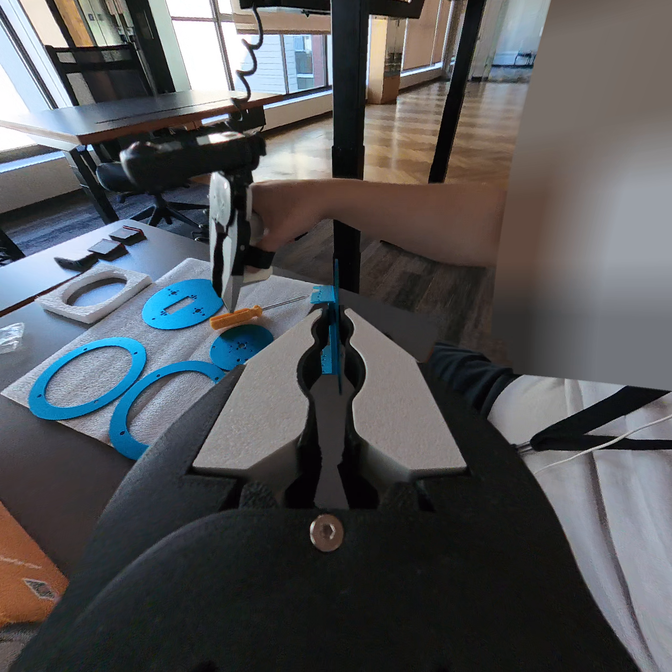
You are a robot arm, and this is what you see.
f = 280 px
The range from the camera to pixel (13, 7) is 2061mm.
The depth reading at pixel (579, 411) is 270mm.
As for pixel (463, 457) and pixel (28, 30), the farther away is pixel (28, 30).
